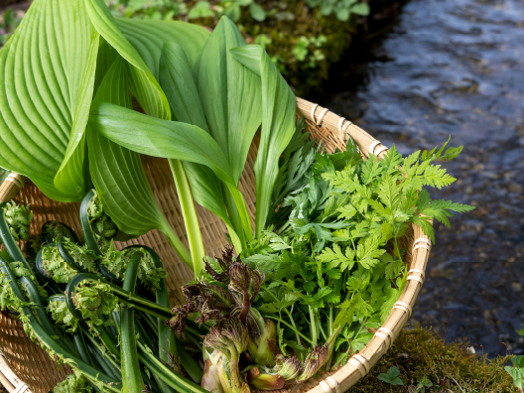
I want the one farther from the camera, the large green leaf seen at (124,172) or the green stalk seen at (130,356). The large green leaf
